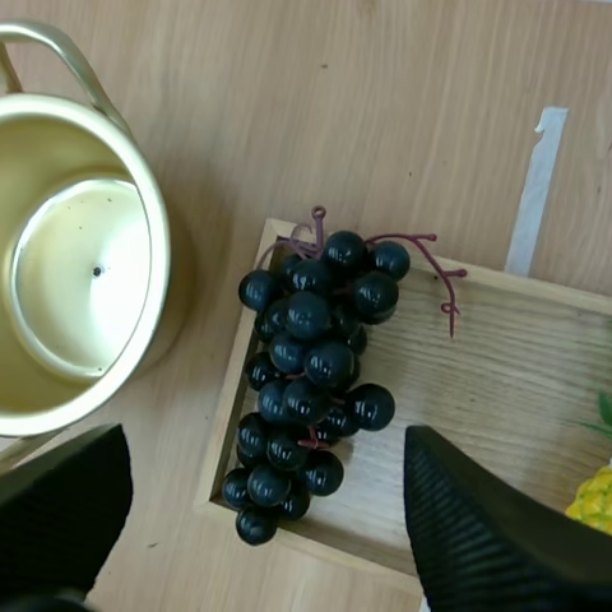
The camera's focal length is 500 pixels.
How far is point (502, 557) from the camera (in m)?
0.07
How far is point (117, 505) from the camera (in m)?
0.11
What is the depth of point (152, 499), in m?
0.29
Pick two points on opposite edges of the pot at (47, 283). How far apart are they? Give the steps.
True size ~ 18.8 cm
Edge pixels: (50, 439), (51, 27)
Apparent size = sqrt((51 - 50)**2 + (439 - 27)**2) = 412 px
